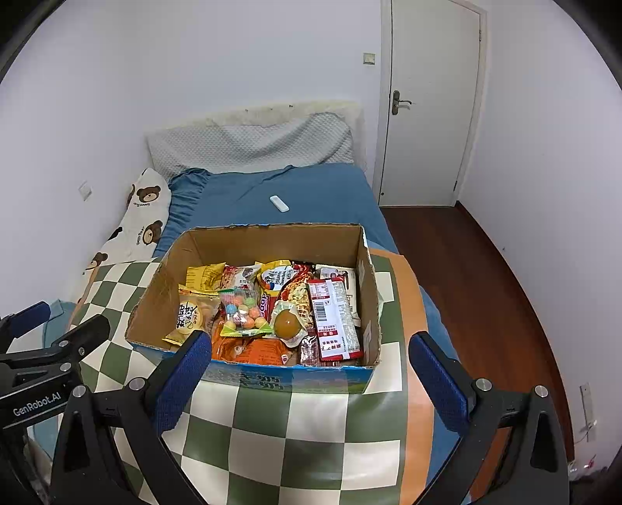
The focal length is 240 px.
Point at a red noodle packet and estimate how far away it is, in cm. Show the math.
Location: (334, 319)
Endpoints: (315, 322), (351, 316)
Apparent span = sqrt((351 - 315)^2 + (322 - 316)^2) = 36 px
Actual span ≈ 5.3 cm
Distance = focal length * actual span / apparent span = 240 * 5.3 / 36 = 35.3 cm
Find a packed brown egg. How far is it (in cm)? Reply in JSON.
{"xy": [288, 324], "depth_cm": 32.3}
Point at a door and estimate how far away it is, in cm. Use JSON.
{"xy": [428, 101], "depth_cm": 126.1}
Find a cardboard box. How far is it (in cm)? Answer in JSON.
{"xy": [241, 243], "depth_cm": 42.3}
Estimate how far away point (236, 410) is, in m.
0.281
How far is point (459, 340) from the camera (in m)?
1.076
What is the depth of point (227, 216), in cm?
117.3
